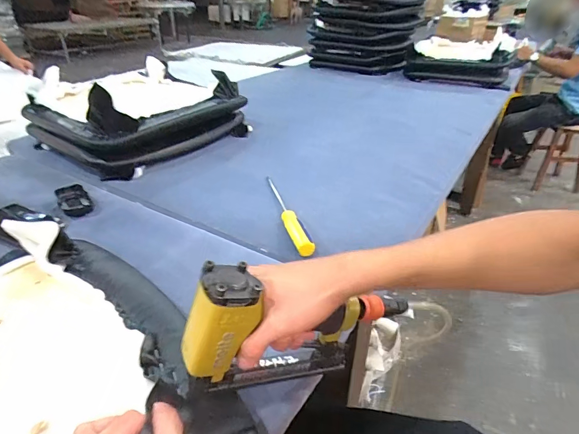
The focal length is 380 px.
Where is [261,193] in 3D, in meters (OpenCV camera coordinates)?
(-0.060, -0.049, 0.802)

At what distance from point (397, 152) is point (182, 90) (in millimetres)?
716

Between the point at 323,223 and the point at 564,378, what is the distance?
48.82 inches

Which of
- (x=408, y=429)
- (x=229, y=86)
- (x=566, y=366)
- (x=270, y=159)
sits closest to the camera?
(x=408, y=429)

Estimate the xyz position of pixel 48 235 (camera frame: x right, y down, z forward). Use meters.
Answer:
(-0.337, 0.026, 0.528)

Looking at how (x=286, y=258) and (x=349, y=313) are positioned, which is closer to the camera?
(x=349, y=313)

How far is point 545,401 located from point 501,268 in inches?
51.49

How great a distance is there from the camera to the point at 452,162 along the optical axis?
0.974 meters

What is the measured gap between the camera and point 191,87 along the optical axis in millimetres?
1222

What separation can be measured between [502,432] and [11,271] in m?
1.396

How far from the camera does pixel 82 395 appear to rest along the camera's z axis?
36.0 centimetres

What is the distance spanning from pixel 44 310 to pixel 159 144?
52.4 centimetres

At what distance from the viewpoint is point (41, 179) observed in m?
0.887

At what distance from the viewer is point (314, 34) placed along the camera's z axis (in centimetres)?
203.1

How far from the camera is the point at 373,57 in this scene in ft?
6.156

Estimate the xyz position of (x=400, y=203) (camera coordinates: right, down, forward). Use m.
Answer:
(0.224, -0.026, 0.760)

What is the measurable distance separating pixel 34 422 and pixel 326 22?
6.573 feet

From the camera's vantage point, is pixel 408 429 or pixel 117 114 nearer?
pixel 408 429

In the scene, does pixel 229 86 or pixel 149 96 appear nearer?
pixel 229 86

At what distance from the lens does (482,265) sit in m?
0.330

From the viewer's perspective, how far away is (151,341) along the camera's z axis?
407 millimetres

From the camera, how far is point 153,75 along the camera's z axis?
1.208m

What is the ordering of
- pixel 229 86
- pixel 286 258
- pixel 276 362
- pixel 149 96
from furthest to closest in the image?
pixel 149 96
pixel 229 86
pixel 286 258
pixel 276 362
